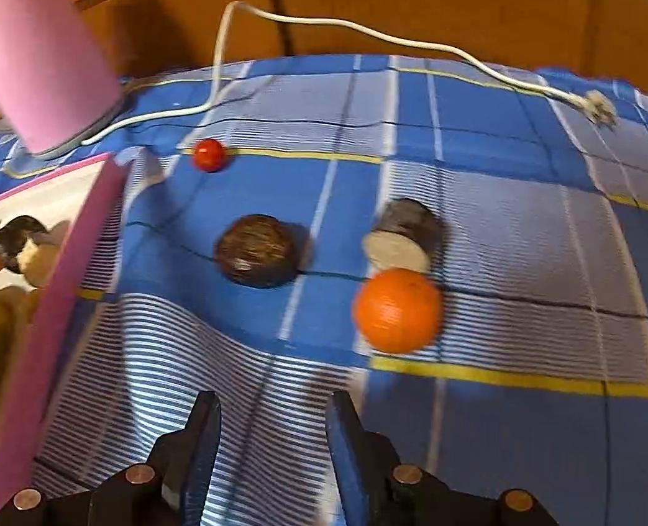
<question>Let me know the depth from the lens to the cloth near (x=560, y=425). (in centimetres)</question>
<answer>14 cm</answer>
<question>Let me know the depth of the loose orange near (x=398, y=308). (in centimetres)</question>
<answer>15 cm</answer>
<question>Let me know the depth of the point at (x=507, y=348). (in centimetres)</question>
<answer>17 cm</answer>
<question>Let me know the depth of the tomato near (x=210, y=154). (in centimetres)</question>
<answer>27 cm</answer>
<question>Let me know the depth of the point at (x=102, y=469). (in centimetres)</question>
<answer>14 cm</answer>
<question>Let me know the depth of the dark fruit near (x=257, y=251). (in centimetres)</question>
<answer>19 cm</answer>
